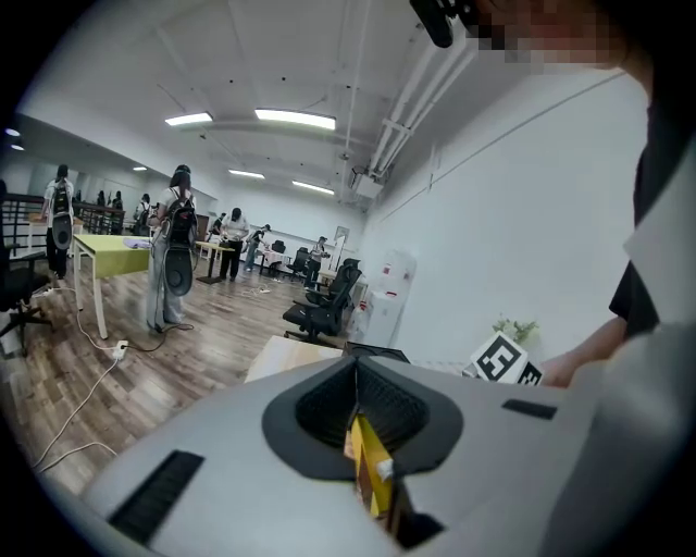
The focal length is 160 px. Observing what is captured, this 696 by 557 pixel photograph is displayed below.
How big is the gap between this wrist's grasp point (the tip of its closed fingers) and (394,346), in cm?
160.3

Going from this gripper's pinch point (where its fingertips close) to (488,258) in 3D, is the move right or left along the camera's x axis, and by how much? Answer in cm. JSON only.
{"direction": "right", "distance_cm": 74.6}

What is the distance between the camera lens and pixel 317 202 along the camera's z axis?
188.57 inches

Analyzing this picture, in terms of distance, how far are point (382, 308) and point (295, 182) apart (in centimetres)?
442.0

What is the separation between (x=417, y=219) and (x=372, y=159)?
1.62 metres

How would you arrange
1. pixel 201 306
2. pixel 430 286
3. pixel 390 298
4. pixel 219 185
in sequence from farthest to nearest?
1. pixel 219 185
2. pixel 201 306
3. pixel 390 298
4. pixel 430 286

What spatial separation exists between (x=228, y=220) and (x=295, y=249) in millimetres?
2272

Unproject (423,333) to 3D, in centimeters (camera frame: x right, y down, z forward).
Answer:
(55.1, 42.5, 115.3)

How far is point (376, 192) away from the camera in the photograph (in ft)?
11.74

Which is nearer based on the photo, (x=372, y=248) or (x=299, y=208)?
(x=372, y=248)

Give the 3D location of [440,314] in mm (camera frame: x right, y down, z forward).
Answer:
(616, 257, 1029)

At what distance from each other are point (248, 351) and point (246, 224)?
271.9 centimetres

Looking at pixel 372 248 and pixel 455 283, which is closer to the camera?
pixel 455 283

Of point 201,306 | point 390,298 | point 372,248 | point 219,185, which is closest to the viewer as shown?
point 390,298

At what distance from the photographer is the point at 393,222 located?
257.2cm

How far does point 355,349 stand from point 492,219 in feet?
3.32

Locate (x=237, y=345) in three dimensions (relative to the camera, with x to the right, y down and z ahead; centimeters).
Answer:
(-113.9, 68.5, 139.4)

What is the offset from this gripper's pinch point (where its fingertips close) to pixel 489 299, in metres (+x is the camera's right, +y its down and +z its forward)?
(0.696, 0.059, 0.574)

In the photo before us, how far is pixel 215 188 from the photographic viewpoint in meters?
4.02

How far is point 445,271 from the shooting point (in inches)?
43.30

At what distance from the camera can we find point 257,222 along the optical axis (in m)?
4.65

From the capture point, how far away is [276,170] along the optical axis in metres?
4.12

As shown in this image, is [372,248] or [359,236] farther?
[359,236]

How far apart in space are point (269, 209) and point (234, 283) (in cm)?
276.4

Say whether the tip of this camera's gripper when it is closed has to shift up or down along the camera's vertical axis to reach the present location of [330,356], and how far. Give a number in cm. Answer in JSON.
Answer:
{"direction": "down", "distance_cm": 21.4}

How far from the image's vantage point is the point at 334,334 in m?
1.56

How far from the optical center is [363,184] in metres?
3.38
